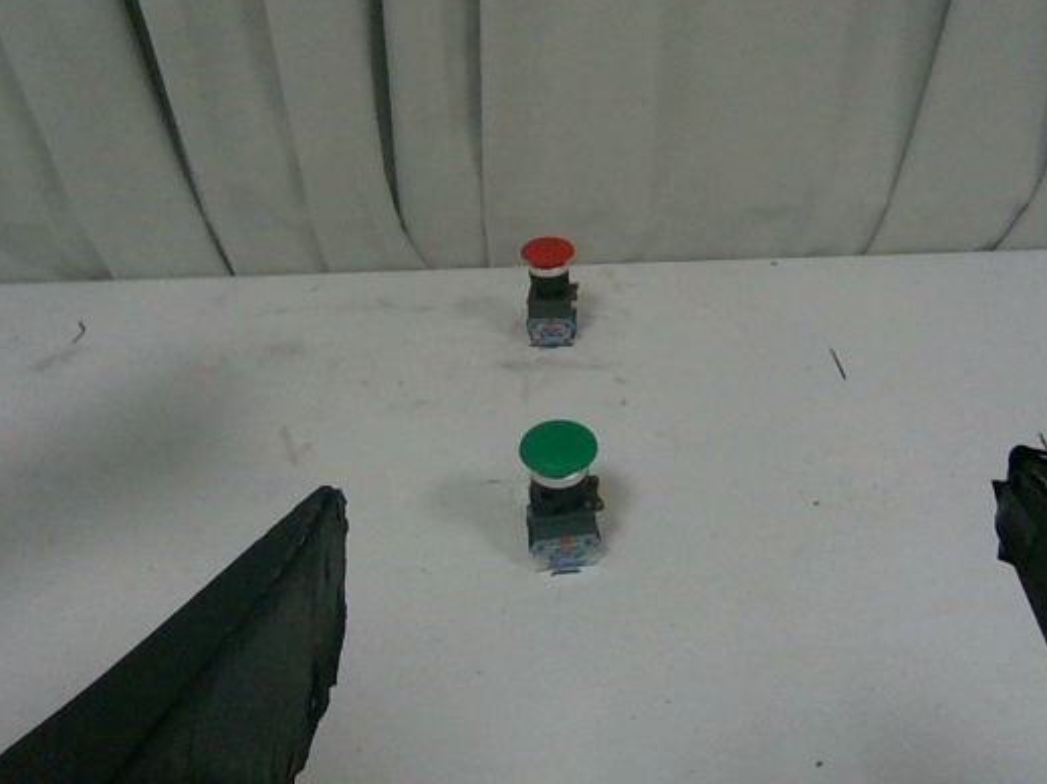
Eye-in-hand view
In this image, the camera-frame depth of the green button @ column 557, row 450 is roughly 15.1 in.
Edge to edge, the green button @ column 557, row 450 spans 1.4 in.
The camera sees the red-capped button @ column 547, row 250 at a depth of 22.6 in.
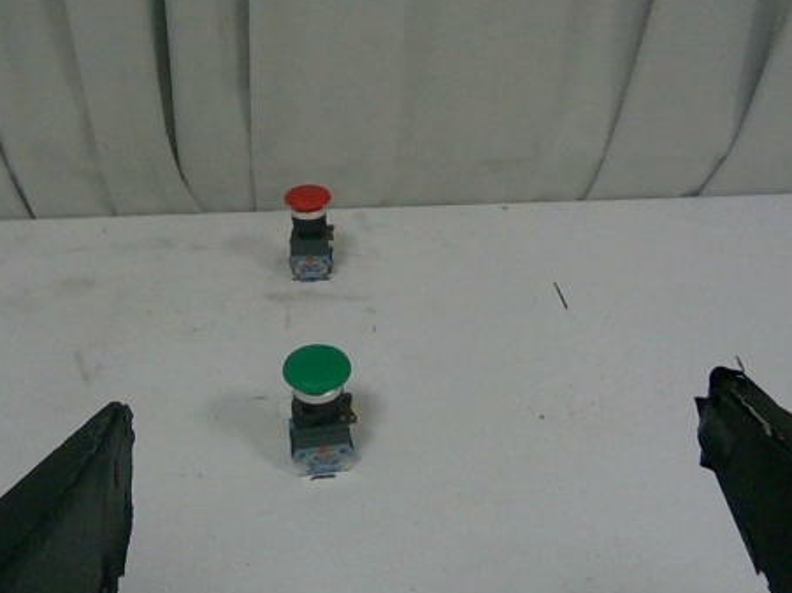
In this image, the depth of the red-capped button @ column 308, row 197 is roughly 22.5 in.
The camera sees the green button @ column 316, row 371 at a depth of 15.1 in.
